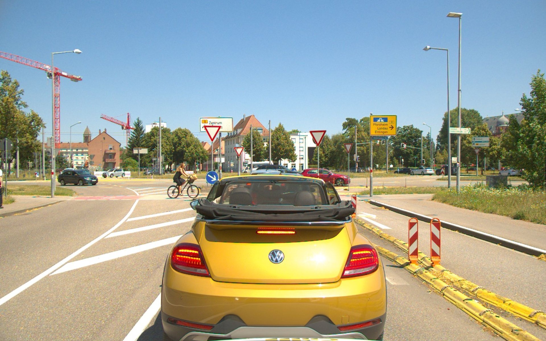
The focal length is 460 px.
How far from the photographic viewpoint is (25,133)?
116ft

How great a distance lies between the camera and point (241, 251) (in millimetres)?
3310

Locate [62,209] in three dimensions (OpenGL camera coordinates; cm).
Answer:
(-921, -168, -1965)

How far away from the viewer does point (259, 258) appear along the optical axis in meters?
3.26

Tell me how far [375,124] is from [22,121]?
89.2 feet

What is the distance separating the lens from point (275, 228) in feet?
11.2

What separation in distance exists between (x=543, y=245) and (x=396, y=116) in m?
17.5

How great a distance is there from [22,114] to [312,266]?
39.1 metres

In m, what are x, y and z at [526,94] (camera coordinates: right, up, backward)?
(12.72, 3.57, -23.47)

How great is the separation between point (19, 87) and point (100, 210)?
23800 mm

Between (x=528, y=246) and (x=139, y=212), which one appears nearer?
(x=528, y=246)

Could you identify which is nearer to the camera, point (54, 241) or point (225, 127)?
point (54, 241)

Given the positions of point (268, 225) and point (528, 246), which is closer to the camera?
point (268, 225)

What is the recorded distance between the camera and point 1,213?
16.8 meters

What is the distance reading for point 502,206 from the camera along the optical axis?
1484 centimetres

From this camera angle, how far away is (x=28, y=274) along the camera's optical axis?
22.7ft

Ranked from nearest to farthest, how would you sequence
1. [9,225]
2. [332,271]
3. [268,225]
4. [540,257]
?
[332,271]
[268,225]
[540,257]
[9,225]

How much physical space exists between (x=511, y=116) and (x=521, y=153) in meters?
1.94

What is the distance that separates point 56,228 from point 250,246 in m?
11.1

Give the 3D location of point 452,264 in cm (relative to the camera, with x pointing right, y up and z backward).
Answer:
(288, -152, -754)

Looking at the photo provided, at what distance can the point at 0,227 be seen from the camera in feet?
43.8

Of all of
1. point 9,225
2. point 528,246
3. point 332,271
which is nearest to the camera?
point 332,271

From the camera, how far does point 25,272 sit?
23.1ft
